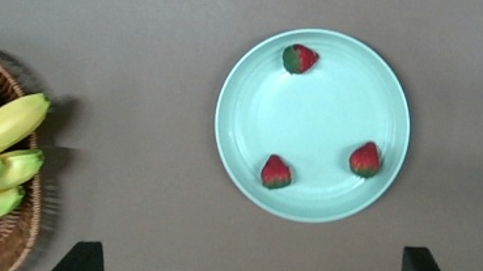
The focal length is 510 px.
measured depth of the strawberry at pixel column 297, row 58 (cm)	51.1
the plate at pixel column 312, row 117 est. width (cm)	19.9
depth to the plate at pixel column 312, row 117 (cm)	53.9
